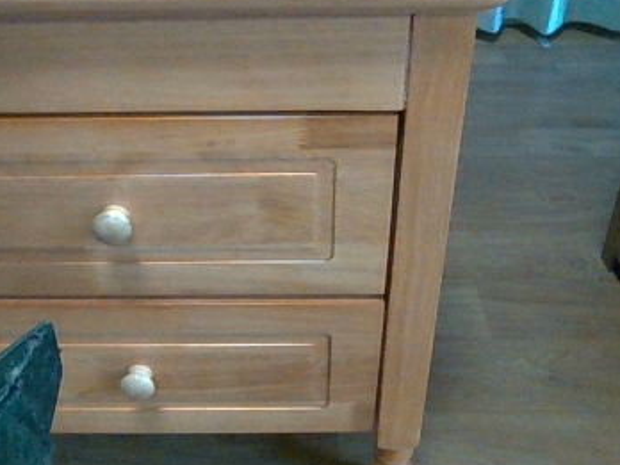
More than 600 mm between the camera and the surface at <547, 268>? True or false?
true
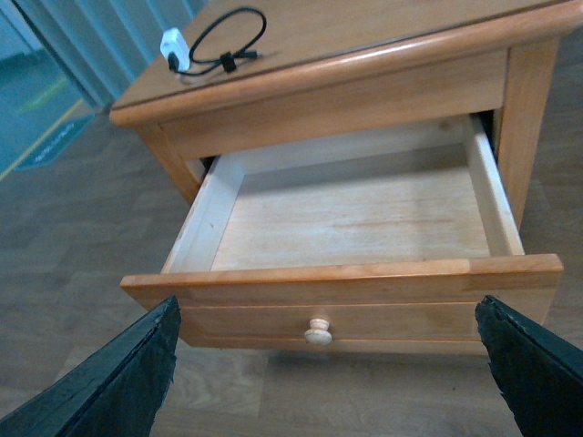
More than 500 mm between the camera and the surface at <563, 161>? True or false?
true
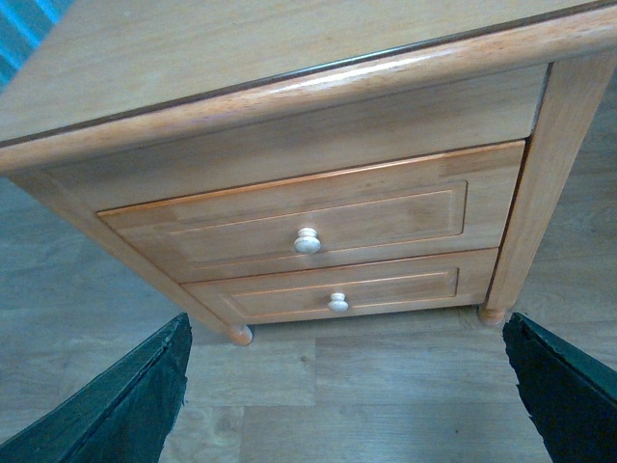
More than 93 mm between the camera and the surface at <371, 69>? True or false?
true
